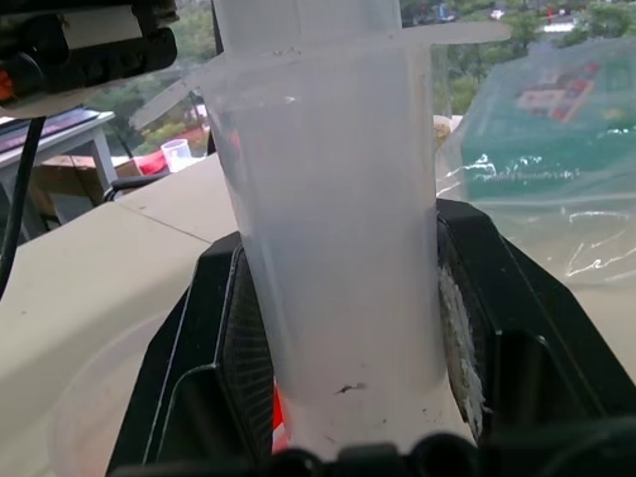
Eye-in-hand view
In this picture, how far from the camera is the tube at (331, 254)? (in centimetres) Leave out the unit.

7.4

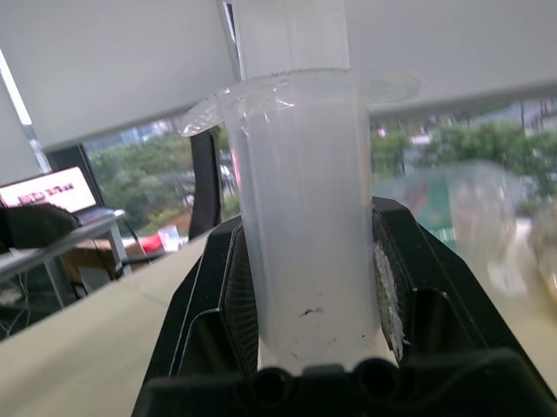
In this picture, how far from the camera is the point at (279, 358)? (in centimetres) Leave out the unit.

8.8

